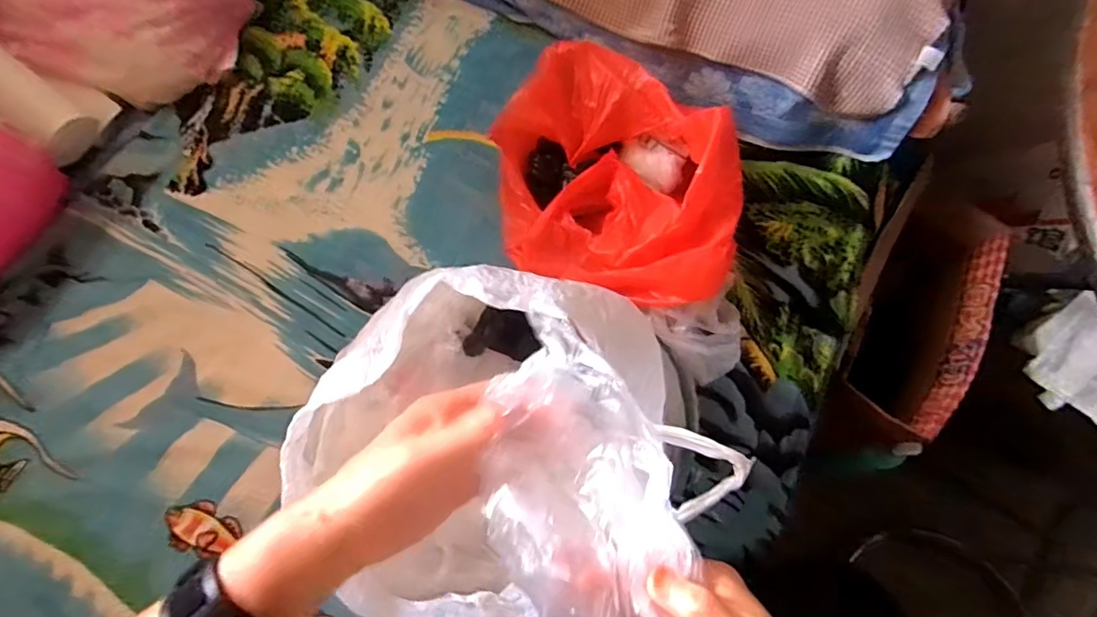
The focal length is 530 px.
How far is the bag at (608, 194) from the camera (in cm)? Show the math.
Edge pixels: (618, 53), (620, 295)
True span ≈ 27.7 cm
Span in the image = √((620 - 618)² + (295 - 53)²) = 242 px
Distance = focal length × true span / span in the image = 530 × 27.7 / 242 = 60.7 cm
